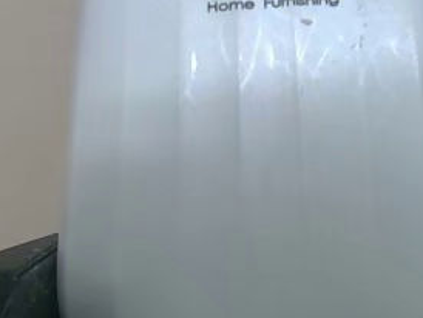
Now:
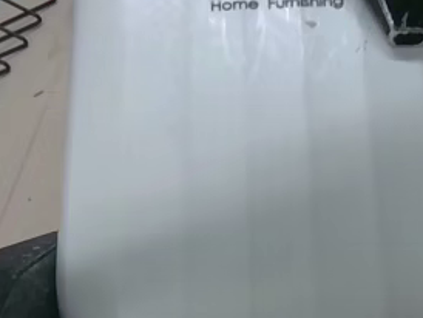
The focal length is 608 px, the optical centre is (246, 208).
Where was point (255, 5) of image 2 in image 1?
moved
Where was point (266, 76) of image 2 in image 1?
moved
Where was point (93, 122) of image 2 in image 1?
moved
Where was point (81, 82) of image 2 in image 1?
moved
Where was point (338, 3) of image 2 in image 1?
moved
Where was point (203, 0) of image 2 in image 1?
moved
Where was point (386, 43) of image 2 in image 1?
moved
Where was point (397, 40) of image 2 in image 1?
moved
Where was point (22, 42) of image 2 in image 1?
out of view
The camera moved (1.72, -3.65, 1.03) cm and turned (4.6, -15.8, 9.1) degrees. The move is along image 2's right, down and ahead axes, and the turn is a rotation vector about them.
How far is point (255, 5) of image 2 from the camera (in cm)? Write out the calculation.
In image 1: it moved, so can't triangulate
Estimated depth: about 8.7 cm
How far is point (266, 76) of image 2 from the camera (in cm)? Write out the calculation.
In image 1: it moved, so can't triangulate
Estimated depth: about 8.3 cm
